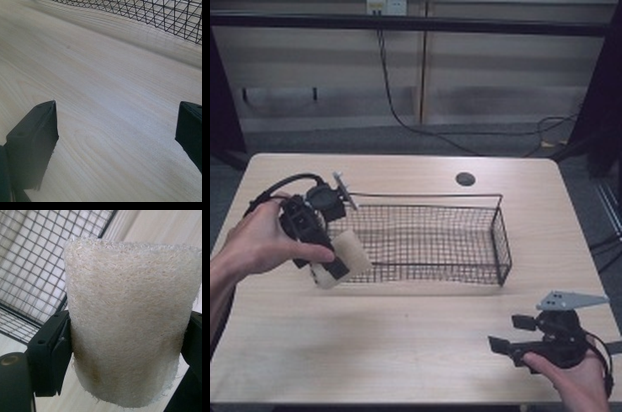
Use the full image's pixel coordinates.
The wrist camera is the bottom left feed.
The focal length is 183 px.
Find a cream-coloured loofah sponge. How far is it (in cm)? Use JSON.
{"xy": [129, 324], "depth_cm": 7.0}
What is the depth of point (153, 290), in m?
0.064
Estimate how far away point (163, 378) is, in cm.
8.6
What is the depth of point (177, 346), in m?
0.083
